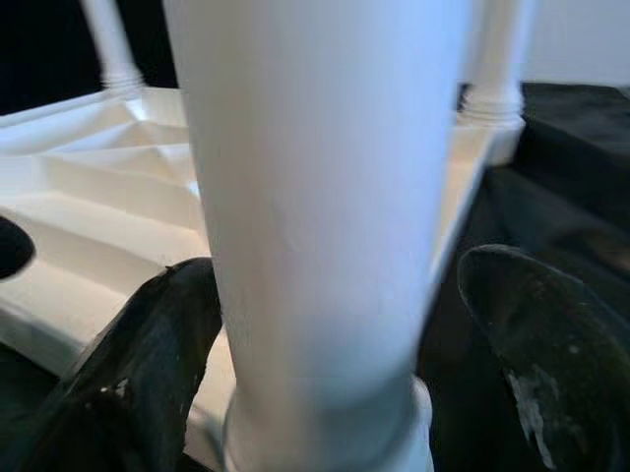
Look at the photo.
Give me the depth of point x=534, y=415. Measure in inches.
2.7 in
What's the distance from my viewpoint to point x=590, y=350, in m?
0.061 m
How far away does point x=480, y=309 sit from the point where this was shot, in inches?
3.5 in
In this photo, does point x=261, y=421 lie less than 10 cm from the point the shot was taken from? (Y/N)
Y
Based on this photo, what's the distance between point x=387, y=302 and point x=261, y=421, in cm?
3.5 cm
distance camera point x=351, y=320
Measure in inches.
2.4 in
